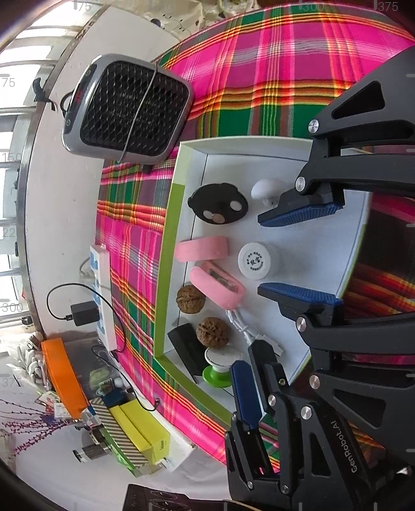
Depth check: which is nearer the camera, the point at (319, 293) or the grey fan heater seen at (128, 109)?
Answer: The point at (319, 293)
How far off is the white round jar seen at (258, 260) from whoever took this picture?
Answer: Approximately 0.131 m
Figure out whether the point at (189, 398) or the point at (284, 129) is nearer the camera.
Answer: The point at (284, 129)
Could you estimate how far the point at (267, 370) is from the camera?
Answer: Approximately 0.103 m
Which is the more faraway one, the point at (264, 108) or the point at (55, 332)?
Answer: The point at (55, 332)
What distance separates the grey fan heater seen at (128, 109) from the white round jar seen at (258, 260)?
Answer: Approximately 0.180 m
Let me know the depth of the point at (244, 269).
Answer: Approximately 0.138 m
